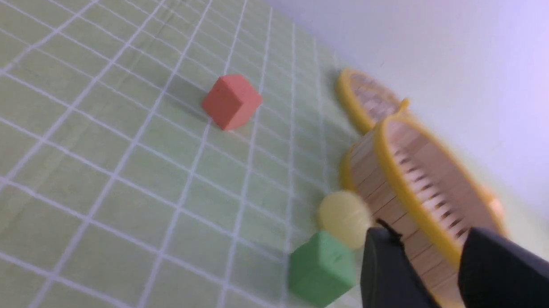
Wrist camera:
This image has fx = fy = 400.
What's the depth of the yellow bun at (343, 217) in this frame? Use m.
0.359 metres.
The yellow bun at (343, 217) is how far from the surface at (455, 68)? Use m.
0.572 metres.
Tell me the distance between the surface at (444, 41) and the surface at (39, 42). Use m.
0.690 metres.
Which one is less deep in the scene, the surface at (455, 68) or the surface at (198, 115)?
The surface at (198, 115).
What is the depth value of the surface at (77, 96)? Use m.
0.288 metres.
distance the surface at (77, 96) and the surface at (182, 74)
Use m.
0.126 metres.
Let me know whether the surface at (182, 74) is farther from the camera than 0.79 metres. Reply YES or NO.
NO.
